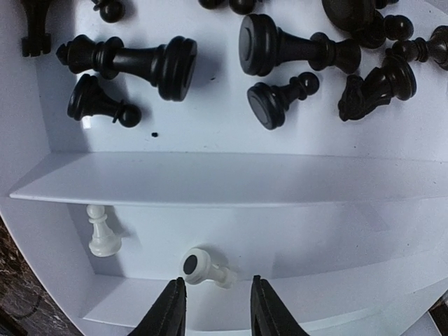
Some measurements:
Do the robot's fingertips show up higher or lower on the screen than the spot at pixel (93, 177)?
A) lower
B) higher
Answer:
A
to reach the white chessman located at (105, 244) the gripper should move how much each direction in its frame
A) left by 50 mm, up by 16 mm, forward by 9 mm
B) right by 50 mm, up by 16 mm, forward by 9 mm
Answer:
A
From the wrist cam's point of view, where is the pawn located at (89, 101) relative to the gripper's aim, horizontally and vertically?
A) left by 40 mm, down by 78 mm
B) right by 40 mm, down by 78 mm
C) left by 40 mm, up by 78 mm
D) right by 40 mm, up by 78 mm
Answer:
C
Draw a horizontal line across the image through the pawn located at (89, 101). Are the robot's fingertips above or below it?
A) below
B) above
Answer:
A
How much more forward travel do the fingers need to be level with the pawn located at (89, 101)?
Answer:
5 mm
